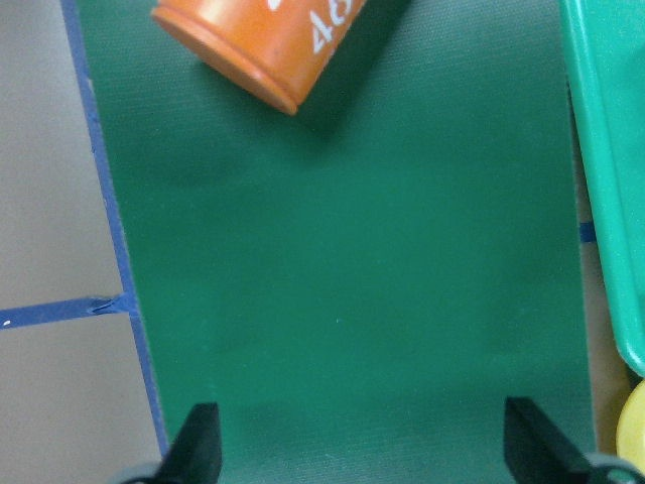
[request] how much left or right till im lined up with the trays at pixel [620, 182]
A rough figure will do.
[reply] 121 mm to the right
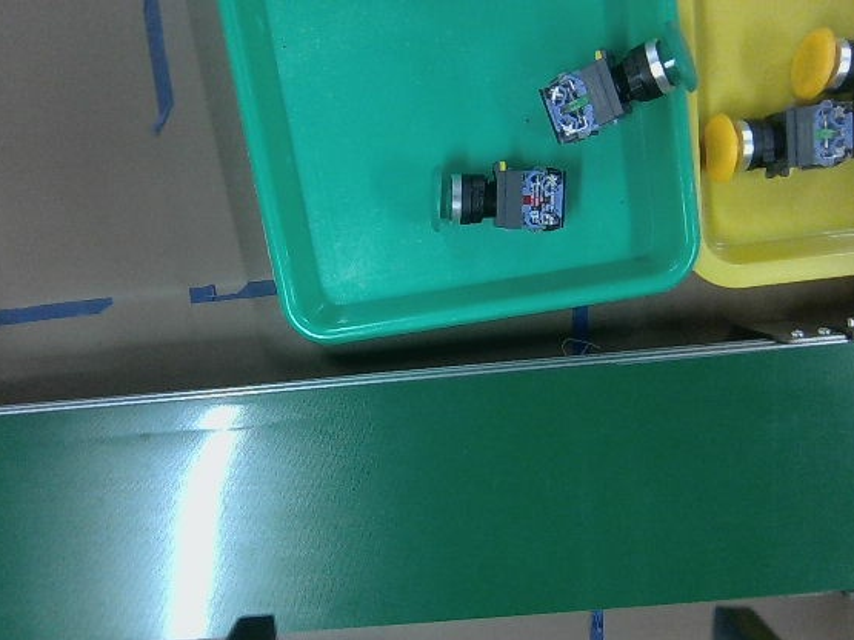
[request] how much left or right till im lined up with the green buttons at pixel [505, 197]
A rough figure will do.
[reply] 27 mm to the right
